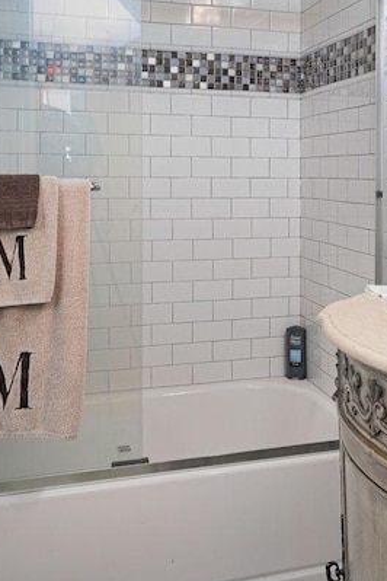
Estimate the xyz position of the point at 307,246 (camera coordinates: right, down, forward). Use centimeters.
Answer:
(48, -19, 283)

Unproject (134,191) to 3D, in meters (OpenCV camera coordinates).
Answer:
(-0.16, -0.28, 1.93)

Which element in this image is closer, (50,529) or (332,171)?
(50,529)

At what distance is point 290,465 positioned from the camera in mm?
2035

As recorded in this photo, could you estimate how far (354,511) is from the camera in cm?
119

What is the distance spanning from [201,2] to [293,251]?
1105mm

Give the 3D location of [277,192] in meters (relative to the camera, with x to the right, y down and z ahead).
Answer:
(0.36, -0.42, 2.86)

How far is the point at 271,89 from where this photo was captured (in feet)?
9.12

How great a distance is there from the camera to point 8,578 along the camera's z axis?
1.93 meters

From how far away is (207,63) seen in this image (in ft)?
8.80

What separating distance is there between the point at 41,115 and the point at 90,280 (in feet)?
1.52

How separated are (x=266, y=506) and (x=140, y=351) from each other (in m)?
0.55

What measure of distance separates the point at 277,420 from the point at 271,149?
3.57 feet

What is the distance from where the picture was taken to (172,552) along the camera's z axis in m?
2.00

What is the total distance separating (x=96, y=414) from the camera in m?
2.00

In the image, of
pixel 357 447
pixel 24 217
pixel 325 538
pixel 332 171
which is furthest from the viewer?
pixel 332 171

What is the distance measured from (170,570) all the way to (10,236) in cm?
97

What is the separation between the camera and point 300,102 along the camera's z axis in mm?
2812

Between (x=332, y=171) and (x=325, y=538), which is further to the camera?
(x=332, y=171)

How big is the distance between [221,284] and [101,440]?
3.35ft

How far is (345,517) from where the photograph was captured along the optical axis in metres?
1.26

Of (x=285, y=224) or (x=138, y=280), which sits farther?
(x=285, y=224)

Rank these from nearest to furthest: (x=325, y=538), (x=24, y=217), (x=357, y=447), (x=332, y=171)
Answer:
(x=357, y=447) → (x=24, y=217) → (x=325, y=538) → (x=332, y=171)
